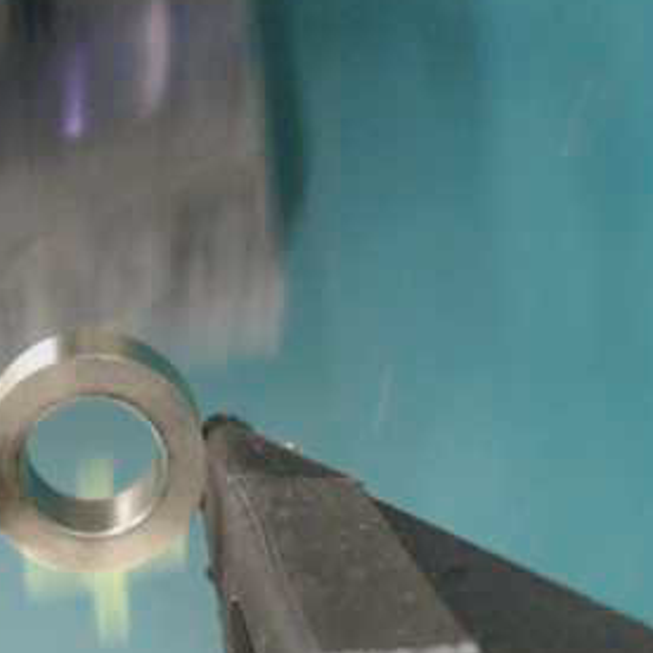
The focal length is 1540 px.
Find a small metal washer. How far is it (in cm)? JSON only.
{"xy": [83, 535], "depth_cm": 16.6}
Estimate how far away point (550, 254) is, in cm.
24.3
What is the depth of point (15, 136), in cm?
21.1
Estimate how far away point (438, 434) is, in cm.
25.0
